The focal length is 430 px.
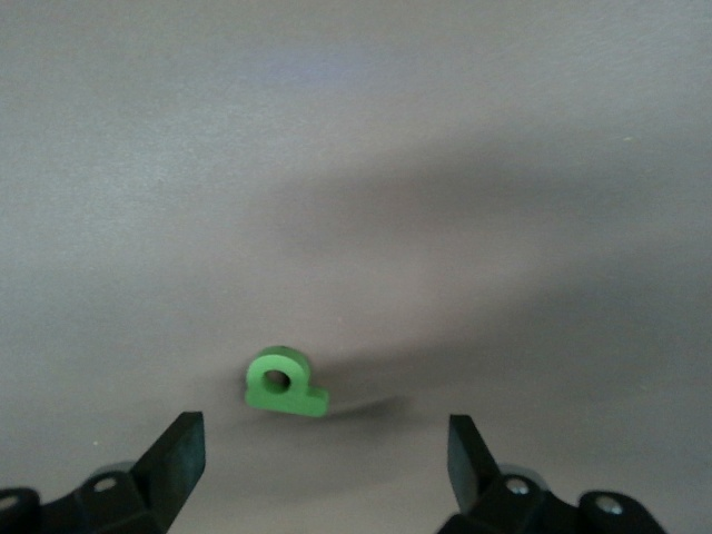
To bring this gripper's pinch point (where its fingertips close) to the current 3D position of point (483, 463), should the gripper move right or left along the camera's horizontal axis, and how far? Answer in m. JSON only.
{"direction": "right", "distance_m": 0.045}

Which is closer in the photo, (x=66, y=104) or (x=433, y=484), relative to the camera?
(x=66, y=104)

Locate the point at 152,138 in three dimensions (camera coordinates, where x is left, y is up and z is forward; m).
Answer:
(0.075, 0.048, 0.156)

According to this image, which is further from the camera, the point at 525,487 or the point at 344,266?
the point at 344,266

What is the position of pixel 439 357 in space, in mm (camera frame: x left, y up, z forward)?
(-32, -35, 171)

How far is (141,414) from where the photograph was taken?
181 millimetres

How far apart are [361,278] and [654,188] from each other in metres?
0.112

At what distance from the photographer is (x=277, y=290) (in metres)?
0.167

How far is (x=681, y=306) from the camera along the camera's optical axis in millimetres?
164

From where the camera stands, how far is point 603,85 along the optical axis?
0.148 metres

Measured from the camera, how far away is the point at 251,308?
0.169 m

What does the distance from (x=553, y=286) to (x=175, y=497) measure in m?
0.147

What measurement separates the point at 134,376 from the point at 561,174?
0.185 metres

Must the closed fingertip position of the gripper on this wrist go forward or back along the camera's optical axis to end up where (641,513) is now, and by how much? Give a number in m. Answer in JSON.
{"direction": "back", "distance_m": 0.069}

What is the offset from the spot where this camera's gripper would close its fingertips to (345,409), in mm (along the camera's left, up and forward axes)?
(-5, 1, 14)

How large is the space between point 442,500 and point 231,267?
0.134 m

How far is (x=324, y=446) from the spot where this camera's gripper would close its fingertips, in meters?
0.024

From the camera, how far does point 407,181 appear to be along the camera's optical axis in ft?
0.515

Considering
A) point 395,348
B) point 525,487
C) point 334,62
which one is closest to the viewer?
point 525,487

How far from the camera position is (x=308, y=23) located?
0.480ft

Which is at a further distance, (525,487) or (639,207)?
(639,207)

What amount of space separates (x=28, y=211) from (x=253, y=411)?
0.117 meters

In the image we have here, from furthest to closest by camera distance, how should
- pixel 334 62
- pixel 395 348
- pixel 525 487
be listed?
pixel 395 348 → pixel 334 62 → pixel 525 487

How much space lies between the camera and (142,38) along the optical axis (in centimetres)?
14.9

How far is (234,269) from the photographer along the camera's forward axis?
16.6 centimetres

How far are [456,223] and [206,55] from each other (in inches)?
4.22

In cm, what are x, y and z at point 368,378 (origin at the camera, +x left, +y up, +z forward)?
(-0.4, -4.5, 17.4)
